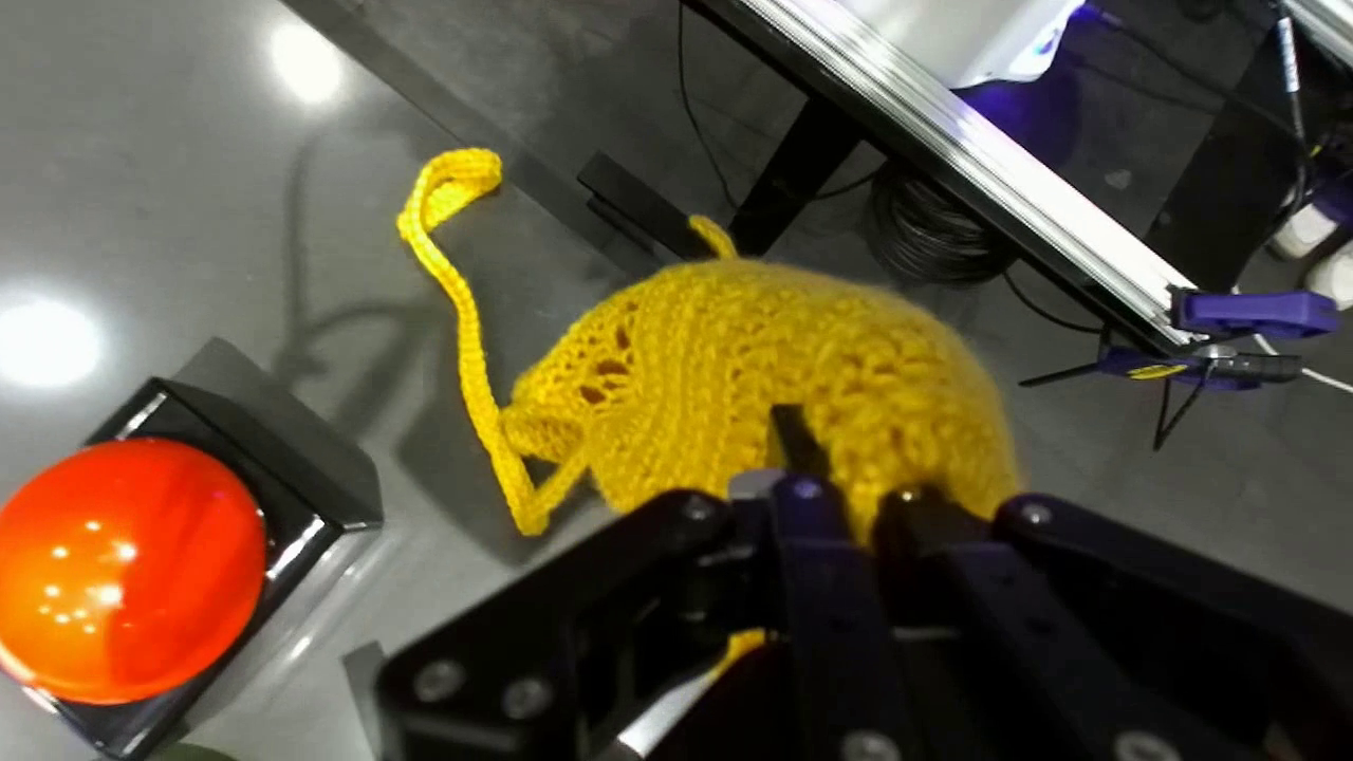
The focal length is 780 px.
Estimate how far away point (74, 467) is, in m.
0.261
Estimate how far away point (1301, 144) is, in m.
0.559
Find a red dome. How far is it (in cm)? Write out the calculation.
Position in the image: (133, 524)
Edges: (132, 440), (132, 700)
Apparent span = 700 - 440 = 260 px
True span: about 8.6 cm
Distance from the camera = focal length * true span / apparent span = 780 * 8.6 / 260 = 25.8 cm
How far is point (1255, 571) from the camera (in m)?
1.436
